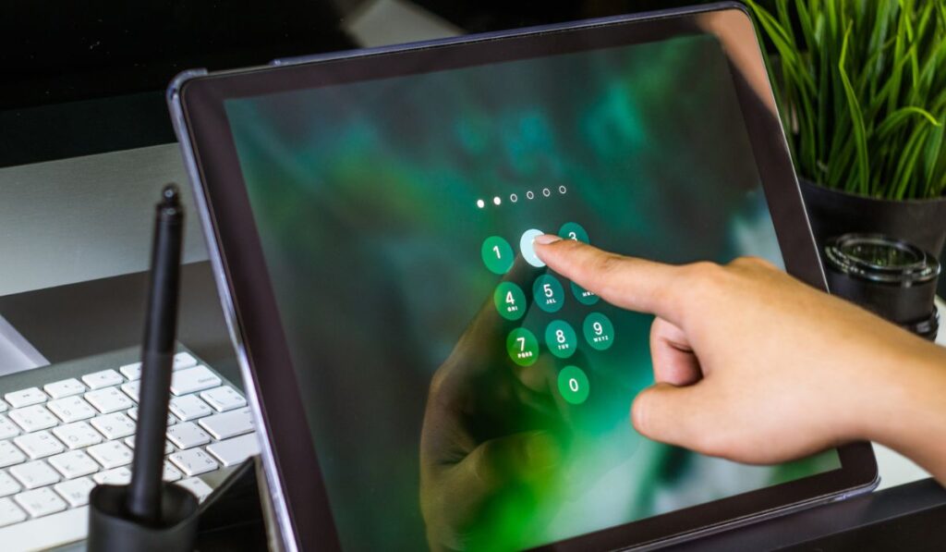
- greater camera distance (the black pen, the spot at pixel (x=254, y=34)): the spot at pixel (x=254, y=34)
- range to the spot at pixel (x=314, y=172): 0.651 m
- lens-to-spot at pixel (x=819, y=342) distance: 0.631 m
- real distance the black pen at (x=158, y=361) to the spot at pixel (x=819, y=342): 0.288 m
